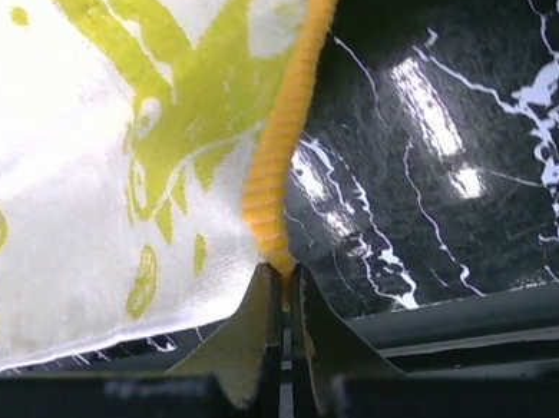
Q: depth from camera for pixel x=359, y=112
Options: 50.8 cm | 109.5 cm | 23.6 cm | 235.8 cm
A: 23.6 cm
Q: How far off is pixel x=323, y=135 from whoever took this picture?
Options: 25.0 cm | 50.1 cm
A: 25.0 cm
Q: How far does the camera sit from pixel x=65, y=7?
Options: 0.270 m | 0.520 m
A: 0.270 m
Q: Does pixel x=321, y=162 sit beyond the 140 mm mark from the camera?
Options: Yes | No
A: Yes
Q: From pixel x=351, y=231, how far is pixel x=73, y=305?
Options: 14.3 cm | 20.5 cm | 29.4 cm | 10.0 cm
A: 20.5 cm
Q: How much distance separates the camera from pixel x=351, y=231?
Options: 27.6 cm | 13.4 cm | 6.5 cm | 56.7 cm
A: 27.6 cm
